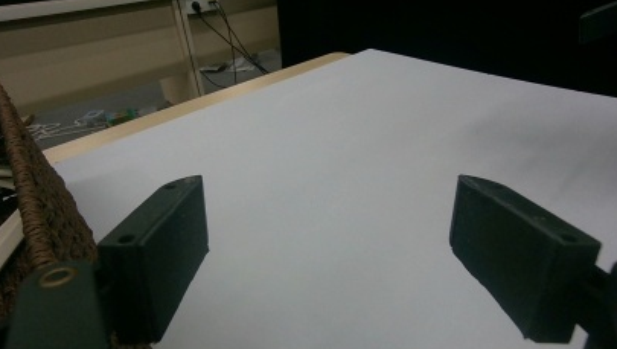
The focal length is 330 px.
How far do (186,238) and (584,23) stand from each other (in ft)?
1.20

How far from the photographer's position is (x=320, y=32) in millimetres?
1442

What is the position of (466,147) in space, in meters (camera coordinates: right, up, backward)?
(0.177, 0.031, -0.371)

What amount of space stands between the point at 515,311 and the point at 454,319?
15.5cm

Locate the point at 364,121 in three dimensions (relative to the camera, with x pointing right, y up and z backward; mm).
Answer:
(73, 69, -432)

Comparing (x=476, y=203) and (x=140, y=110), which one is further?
(x=140, y=110)

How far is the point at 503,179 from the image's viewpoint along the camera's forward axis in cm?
32.0

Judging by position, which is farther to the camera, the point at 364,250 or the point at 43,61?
the point at 43,61

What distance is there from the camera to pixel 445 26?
3.268 ft

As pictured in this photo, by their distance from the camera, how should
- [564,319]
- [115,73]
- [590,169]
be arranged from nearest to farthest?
[564,319] → [590,169] → [115,73]

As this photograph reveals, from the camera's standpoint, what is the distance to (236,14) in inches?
65.92

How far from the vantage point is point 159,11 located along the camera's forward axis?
4.833ft

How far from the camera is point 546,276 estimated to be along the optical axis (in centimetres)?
6.8

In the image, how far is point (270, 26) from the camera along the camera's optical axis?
1.82m

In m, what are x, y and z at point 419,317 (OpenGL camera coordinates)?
(0.071, -0.092, -0.214)

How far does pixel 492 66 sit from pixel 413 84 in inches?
21.67

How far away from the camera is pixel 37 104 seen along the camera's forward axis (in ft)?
4.45

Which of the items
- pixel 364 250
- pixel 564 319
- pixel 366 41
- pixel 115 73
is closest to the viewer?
pixel 564 319

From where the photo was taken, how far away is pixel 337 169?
0.35 metres

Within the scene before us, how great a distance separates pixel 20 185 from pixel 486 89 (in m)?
0.55

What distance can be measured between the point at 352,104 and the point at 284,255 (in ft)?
0.94

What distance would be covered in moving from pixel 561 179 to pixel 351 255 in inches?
8.82

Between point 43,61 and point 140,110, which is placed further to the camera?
point 140,110
